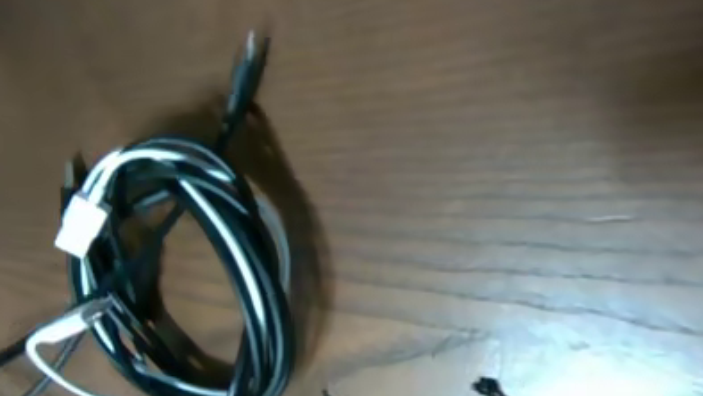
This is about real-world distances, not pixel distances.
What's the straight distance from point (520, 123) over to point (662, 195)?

4.5 cm

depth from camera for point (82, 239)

Approximately 23.6 cm.

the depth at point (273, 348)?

Somewhere near 20.2 cm.

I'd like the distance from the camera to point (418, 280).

Approximately 19.5 cm.

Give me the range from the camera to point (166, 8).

Point (166, 8) sits about 24.4 cm away.

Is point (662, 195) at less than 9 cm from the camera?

Nope.

